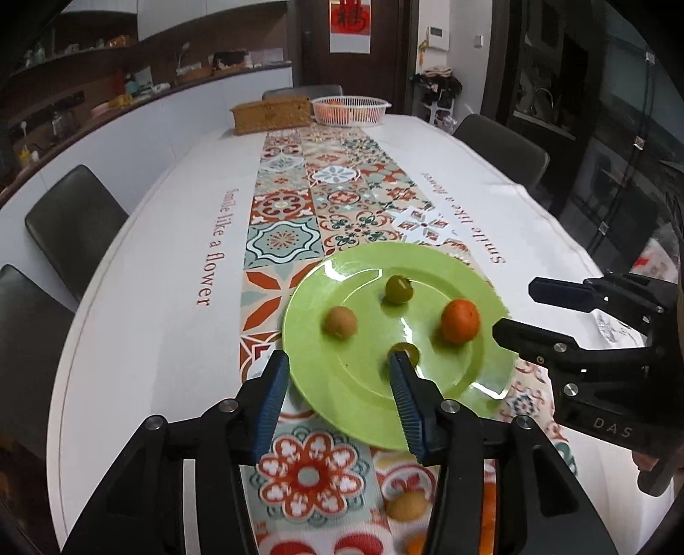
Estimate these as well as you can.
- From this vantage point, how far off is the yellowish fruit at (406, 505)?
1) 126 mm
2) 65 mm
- 1
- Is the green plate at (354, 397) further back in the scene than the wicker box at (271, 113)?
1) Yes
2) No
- 2
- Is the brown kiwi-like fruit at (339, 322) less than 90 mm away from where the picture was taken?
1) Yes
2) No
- 2
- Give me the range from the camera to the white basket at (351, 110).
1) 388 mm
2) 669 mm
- 2
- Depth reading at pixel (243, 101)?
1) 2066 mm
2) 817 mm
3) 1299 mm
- 3
